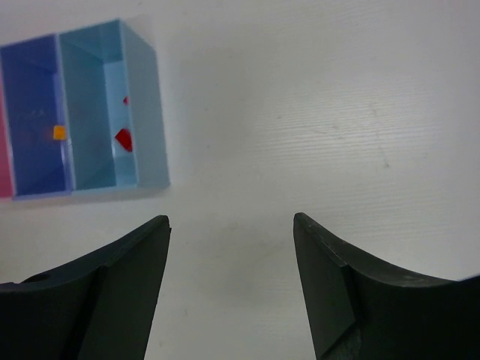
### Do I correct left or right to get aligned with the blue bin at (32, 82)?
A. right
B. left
B. left

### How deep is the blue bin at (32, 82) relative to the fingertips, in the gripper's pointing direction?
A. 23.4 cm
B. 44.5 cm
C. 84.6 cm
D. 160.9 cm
A. 23.4 cm

